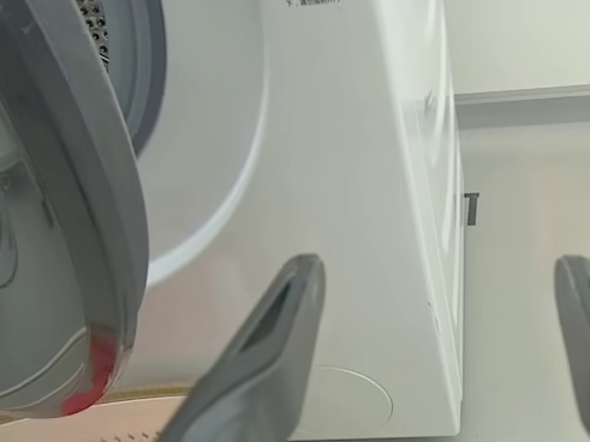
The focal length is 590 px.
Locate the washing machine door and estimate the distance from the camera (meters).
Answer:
(43, 147), 0.199 meters

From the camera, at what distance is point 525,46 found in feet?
2.771

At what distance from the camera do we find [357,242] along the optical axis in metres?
0.378

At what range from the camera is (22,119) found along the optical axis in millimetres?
193

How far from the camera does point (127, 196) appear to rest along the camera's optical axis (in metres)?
0.224

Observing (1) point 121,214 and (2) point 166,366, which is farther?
(2) point 166,366

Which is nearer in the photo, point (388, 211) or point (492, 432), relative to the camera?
point (388, 211)

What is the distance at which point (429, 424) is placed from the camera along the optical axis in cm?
48.7

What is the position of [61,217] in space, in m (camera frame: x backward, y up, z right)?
(-0.219, 0.001, -0.077)

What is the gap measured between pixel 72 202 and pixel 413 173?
0.644 ft

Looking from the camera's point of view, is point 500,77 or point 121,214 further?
point 500,77

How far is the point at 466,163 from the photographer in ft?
2.917

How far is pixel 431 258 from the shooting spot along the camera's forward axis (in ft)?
1.309

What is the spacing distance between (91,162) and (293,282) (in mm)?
129

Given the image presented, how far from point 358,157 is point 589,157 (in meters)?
0.639

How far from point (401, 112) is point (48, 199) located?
0.594 ft

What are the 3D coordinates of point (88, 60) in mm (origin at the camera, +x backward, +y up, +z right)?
(-195, 49, -62)

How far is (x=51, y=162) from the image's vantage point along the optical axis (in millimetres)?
203
